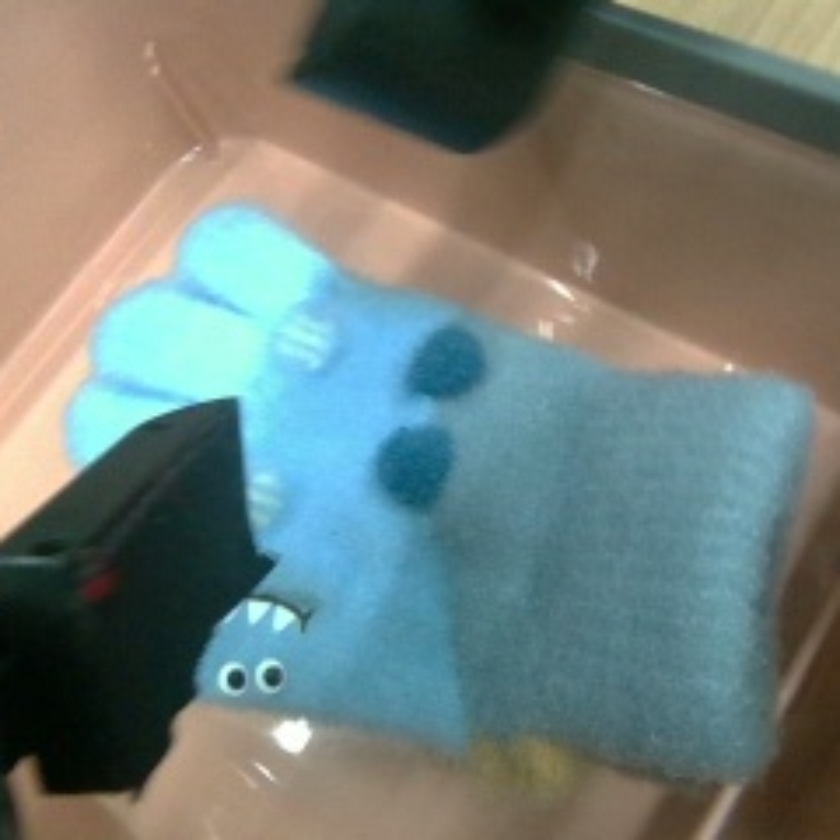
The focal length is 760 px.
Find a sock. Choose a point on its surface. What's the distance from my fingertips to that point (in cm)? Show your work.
Where the fingertips would meet: pixel (544, 471), depth ≈ 11.4 cm
Sock: pixel (523, 502), depth ≈ 11.8 cm
Ahead = object depth - fingertip depth = 11.8 - 11.4 = 0.4 cm
Right of the fingertips ≈ -0.3 cm
Down from the fingertips ≈ 0.5 cm
Straight-line distance = √(ahead² + right² + down²) = √(0.4² + (-0.3)² + 0.5²) = 0.7 cm
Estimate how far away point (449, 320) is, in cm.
13.4
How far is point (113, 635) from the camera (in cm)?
6.5
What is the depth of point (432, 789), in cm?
16.9
